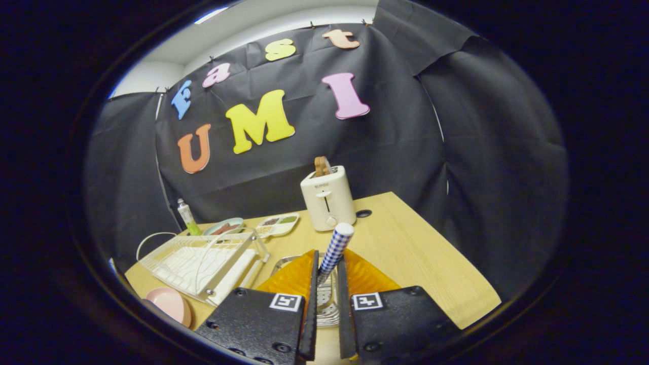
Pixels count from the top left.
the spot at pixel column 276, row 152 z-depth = 73.5 centimeters
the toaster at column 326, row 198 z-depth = 41.1 centimeters
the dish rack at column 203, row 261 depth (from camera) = 32.9 centimeters
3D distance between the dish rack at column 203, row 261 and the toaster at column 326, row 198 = 44.9 centimeters
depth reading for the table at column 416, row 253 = 25.3 centimeters
